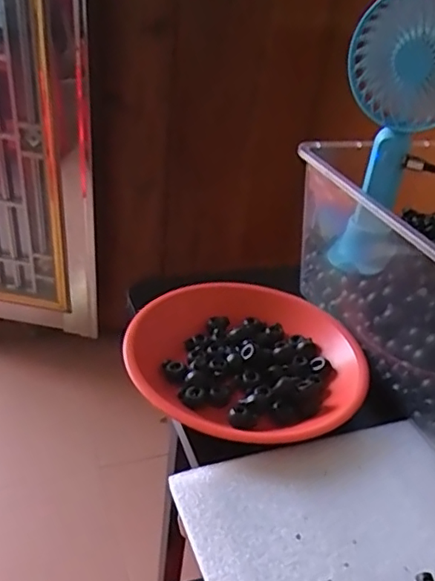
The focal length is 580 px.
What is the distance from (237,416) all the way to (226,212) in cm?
122.7

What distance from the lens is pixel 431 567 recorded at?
33.6 cm

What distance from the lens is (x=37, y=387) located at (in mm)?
1613

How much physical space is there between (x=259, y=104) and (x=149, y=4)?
35.5 cm

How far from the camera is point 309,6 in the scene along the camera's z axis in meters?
1.299

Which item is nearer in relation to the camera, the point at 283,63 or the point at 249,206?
the point at 283,63

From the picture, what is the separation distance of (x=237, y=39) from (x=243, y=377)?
1.020 m

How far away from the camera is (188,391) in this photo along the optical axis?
1.441 feet

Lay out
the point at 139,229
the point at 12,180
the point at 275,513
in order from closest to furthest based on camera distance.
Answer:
the point at 275,513, the point at 12,180, the point at 139,229

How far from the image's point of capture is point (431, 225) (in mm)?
570

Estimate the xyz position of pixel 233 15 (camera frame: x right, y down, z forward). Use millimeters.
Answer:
(33, -552, 1243)

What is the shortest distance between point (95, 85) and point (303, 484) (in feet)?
3.529

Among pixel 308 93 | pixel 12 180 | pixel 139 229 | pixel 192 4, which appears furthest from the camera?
pixel 139 229

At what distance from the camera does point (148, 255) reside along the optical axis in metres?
1.674

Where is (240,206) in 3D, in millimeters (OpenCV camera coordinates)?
(64, -225, 1610)

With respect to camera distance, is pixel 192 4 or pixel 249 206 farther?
pixel 249 206

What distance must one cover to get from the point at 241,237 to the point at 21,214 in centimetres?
62.6

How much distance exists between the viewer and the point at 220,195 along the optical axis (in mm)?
1572

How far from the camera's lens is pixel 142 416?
65.35 inches

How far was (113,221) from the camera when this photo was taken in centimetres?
157.0

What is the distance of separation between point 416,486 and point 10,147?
44.01 inches

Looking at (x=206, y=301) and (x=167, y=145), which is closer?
(x=206, y=301)

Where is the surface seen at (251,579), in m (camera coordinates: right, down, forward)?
(0.020, 0.168, 0.319)
